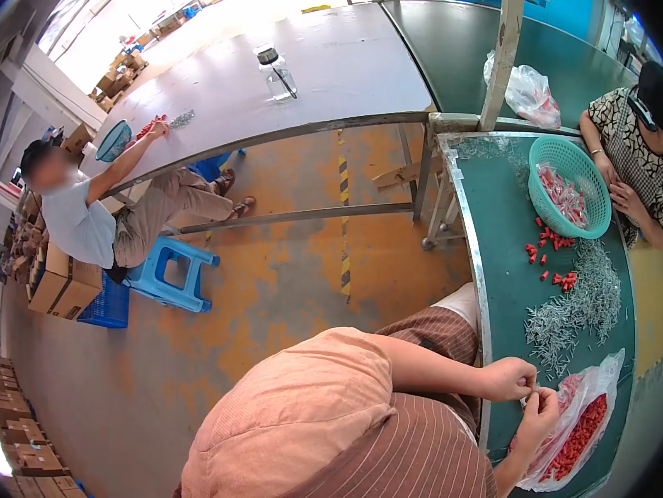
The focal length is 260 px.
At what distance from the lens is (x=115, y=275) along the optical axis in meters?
0.897

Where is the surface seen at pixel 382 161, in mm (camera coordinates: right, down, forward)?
(322, -549, 1522)

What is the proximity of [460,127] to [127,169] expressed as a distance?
46.14 inches

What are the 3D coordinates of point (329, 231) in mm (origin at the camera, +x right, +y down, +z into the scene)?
(-11, -98, 1448)

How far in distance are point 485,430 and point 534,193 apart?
544 millimetres

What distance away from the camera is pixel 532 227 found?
47.7 cm

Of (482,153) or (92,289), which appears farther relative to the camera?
(92,289)

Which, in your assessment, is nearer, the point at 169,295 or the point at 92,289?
the point at 169,295

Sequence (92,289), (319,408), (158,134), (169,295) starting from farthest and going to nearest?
(92,289)
(169,295)
(158,134)
(319,408)

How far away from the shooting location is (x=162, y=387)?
1174 mm

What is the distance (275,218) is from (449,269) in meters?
0.979

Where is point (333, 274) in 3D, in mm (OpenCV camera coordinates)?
(13, 134, 1323)

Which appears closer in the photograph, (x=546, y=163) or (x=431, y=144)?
(x=546, y=163)

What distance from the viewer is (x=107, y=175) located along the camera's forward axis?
2.050ft

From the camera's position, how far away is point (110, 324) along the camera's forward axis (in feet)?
4.626

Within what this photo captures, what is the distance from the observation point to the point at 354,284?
51.18 inches

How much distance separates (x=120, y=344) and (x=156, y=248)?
1.250m

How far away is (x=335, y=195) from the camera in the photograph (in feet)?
4.914

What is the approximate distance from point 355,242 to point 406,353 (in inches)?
42.73

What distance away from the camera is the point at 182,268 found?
1609mm

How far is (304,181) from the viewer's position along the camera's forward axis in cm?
157.8

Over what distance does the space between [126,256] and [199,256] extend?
500 millimetres

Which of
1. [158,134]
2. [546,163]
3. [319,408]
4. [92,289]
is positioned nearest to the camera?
[319,408]
